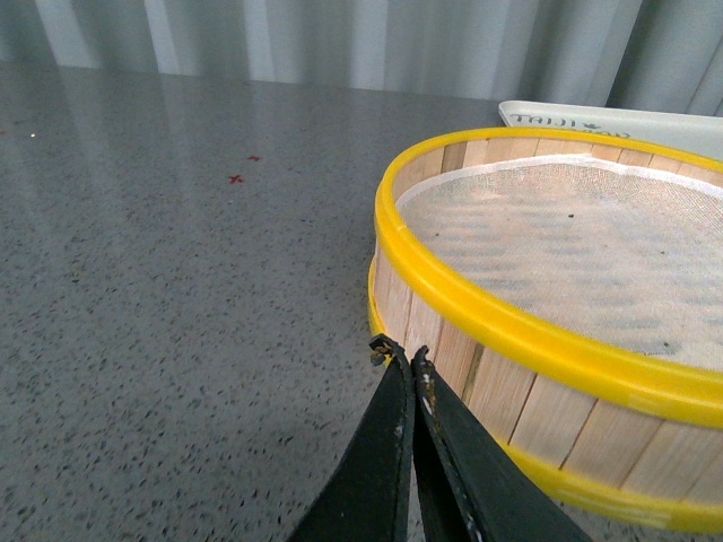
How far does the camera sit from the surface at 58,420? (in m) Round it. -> It's about 0.17 m away.
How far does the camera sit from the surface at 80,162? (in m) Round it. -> It's about 0.38 m away.
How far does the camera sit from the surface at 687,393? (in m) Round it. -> It's about 0.12 m away.
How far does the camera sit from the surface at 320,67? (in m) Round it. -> It's about 0.65 m away.
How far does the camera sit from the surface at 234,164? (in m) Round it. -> It's about 0.39 m away.
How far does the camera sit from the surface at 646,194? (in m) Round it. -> It's about 0.28 m away.
